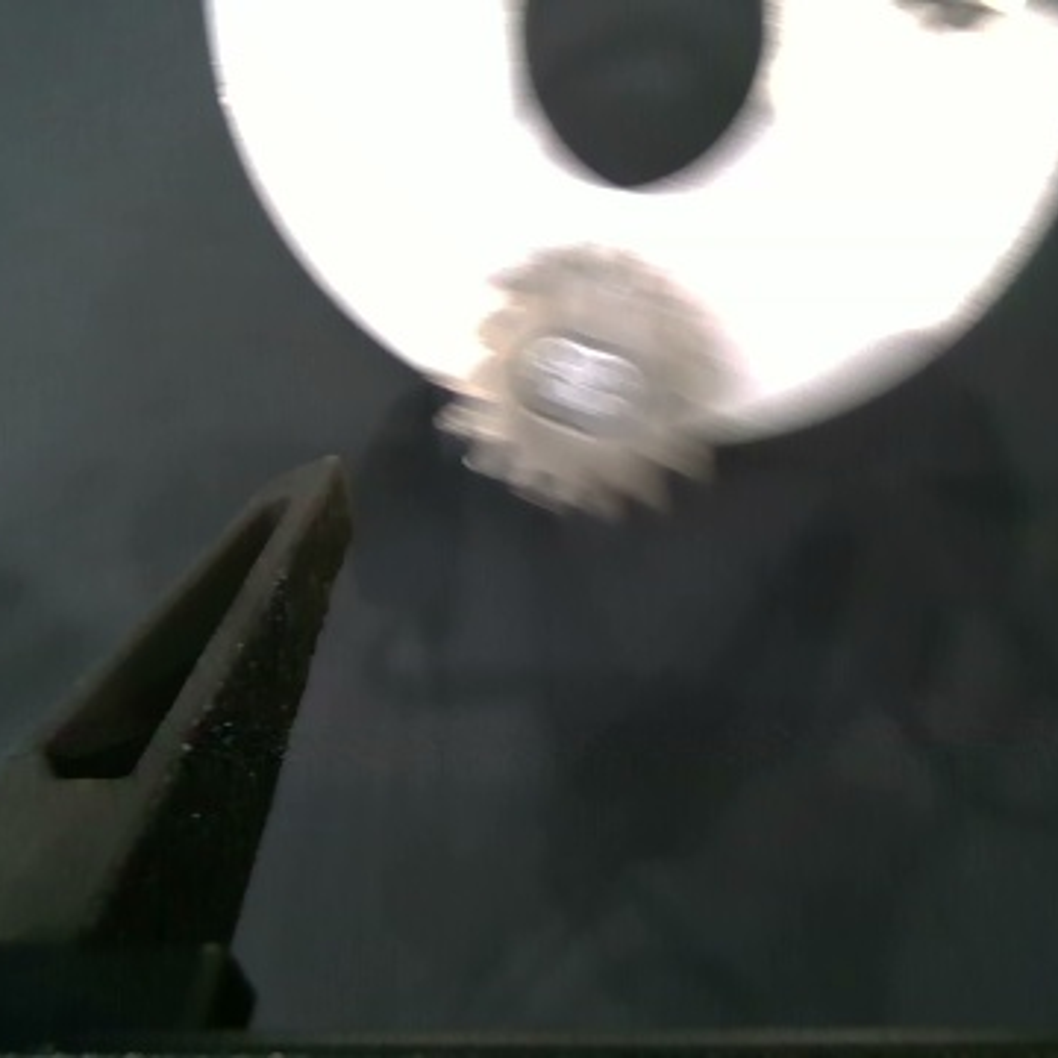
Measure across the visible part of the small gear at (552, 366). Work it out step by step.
Actual size ≈ 4.0 cm
Endpoints: (479, 335), (688, 424)
Apparent size = √((688 − 479)² + (424 − 335)²) = 227 px
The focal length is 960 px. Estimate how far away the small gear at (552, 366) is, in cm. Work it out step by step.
Depth = focal length × actual size / apparent size = 960 × 4.0 / 227 = 16.9 cm
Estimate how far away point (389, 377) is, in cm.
18.0
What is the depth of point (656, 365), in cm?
17.0
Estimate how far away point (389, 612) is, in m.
0.196
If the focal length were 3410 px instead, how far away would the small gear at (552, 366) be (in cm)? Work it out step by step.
Depth = focal length × actual size / apparent size = 3410 × 4.0 / 227 = 60.1 cm
